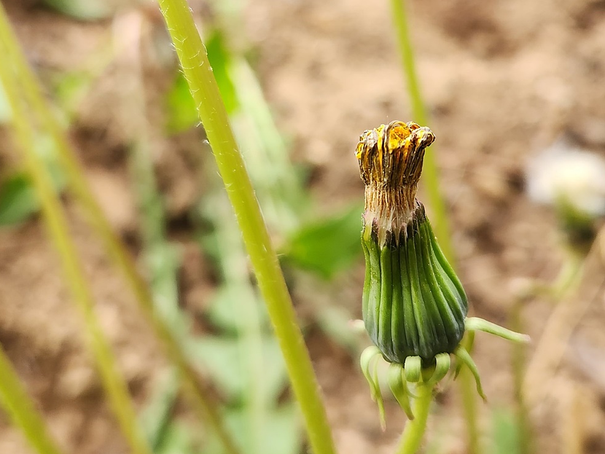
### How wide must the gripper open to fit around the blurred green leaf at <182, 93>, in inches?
0.5

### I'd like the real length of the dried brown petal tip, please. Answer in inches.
0.5

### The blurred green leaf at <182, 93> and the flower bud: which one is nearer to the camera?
flower bud

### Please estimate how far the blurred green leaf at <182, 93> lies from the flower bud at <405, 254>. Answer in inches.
4.2

